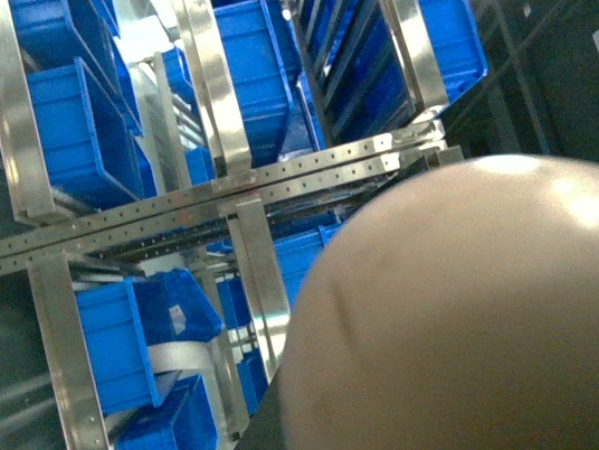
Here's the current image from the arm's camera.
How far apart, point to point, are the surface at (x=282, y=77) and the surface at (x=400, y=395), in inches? 48.8 in
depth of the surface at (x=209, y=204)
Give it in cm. 130.3 cm
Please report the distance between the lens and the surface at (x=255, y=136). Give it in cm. 135.6 cm
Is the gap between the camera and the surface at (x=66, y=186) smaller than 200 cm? yes
